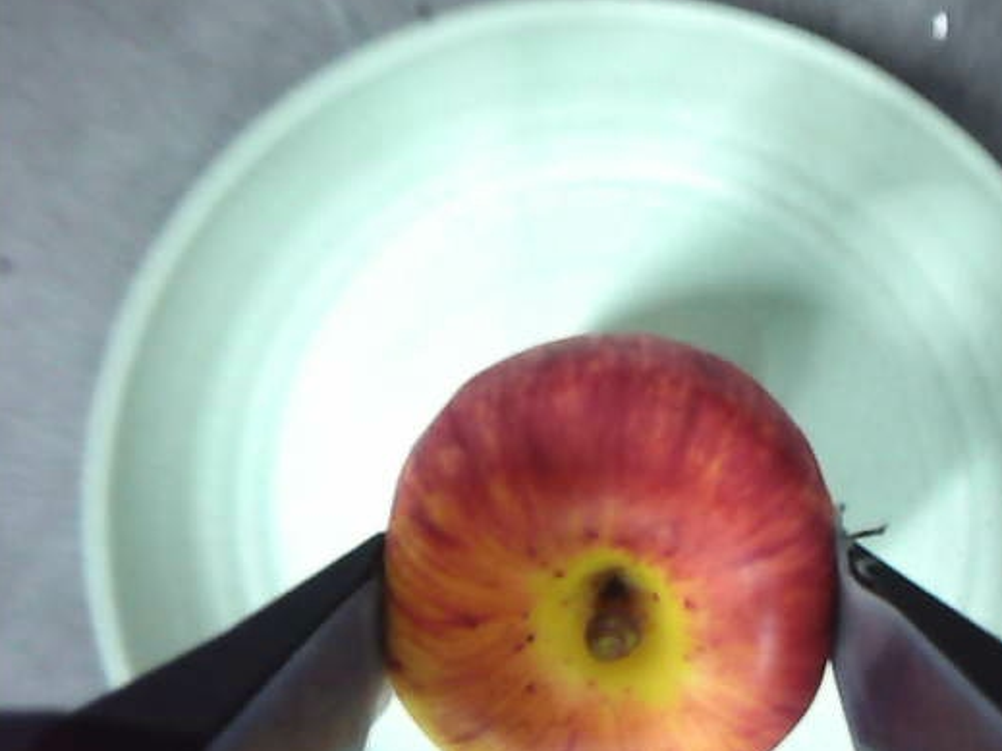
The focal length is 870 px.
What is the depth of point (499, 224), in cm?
18.4
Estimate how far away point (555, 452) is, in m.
0.110
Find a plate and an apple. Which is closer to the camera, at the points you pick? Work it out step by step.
Plate: at (518, 174), depth ~ 18.0 cm
Apple: at (609, 560), depth ~ 11.0 cm
Depths: 11.0 < 18.0
Closer to the camera: apple
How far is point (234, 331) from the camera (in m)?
0.182
